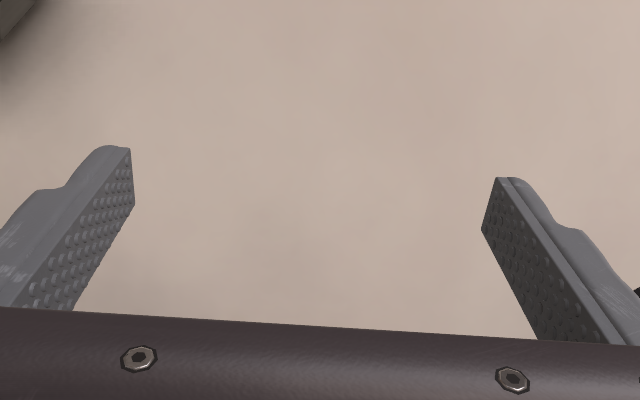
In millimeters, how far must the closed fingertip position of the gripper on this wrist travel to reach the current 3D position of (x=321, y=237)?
176

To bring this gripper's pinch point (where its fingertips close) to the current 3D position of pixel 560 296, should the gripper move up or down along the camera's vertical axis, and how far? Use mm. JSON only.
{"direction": "down", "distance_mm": 25}

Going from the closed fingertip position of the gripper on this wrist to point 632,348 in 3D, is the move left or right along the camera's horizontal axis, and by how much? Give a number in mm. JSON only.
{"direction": "right", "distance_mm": 49}

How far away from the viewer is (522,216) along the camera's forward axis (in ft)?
0.463

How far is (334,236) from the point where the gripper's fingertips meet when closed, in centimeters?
17.7

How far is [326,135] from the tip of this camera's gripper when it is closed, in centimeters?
14.4

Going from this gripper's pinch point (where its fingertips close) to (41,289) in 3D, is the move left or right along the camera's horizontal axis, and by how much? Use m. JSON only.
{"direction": "left", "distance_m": 0.054}

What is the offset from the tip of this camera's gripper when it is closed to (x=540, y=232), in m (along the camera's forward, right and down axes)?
(-0.030, 0.058, 0.011)

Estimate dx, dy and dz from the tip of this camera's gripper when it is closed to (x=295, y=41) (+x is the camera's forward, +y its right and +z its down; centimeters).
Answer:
(11.3, -1.1, -8.1)

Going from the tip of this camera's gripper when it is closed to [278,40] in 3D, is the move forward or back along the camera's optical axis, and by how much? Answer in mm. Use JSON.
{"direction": "forward", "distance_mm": 113}

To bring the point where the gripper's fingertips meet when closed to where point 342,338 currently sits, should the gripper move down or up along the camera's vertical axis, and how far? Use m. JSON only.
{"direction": "down", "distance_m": 0.023}

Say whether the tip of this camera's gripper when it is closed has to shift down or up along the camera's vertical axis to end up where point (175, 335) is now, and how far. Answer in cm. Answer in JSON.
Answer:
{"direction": "down", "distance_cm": 2.2}

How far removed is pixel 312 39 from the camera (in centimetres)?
27.7

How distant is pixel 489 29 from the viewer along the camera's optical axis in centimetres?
27.6

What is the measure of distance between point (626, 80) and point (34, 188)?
35.0 cm

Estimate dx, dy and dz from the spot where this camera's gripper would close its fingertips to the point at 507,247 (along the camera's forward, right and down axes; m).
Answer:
(-0.016, 0.055, 0.017)

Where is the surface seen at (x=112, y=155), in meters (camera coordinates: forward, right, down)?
(0.150, -0.059, -0.013)

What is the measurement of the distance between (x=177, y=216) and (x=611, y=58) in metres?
0.267

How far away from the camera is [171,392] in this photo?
65 mm

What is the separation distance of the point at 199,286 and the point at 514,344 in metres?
0.302
